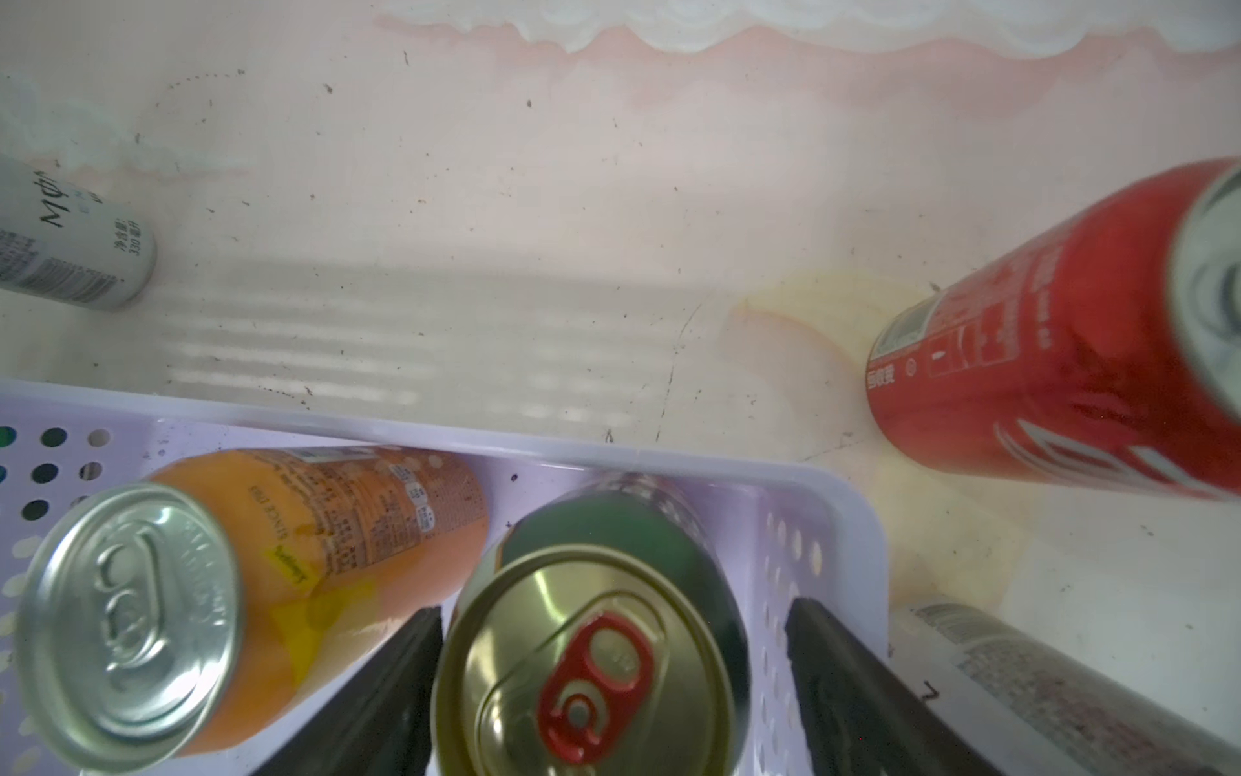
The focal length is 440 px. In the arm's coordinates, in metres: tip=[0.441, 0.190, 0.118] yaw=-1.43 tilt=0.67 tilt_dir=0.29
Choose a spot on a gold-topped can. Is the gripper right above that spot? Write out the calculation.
Gold-topped can: pixel (592, 674)
Spot straight below the gripper: (617, 627)
Error right in the picture: about -0.002 m
Error up in the picture: about -0.003 m
Picture right, in the arm's axes = (cos(yaw), sin(yaw)) = (cos(-1.43), sin(-1.43)) = (0.140, -0.990)
Picture up, in the arm's axes = (-sin(yaw), cos(yaw)) = (0.990, 0.140)
Move = error right * picture right + error up * picture up = -0.002 * (0.140, -0.990) + (-0.003) * (0.990, 0.140) = (-0.003, 0.002) m
Target = tip + move = (0.441, 0.190) + (-0.003, 0.002) = (0.438, 0.192) m
Distance to move = sqrt((-0.003)^2 + 0.002^2) = 0.004 m
Lined up (within 0.02 m)? 0.004 < 0.02, so yes
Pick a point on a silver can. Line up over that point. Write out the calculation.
Silver can: pixel (131, 596)
Spot straight below the gripper: (617, 627)
Error right in the picture: about -0.103 m
Error up in the picture: about 0.006 m
Picture right, in the arm's axes = (cos(yaw), sin(yaw)) = (cos(-1.43), sin(-1.43)) = (0.140, -0.990)
Picture up, in the arm's axes = (-sin(yaw), cos(yaw)) = (0.990, 0.140)
Move = error right * picture right + error up * picture up = -0.103 * (0.140, -0.990) + 0.006 * (0.990, 0.140) = (-0.008, 0.103) m
Target = tip + move = (0.441, 0.190) + (-0.008, 0.103) = (0.433, 0.293) m
Distance to move = sqrt((-0.008)^2 + 0.103^2) = 0.103 m
Lined up to begin with (within 0.02 m)? 0.103 >= 0.02, so no
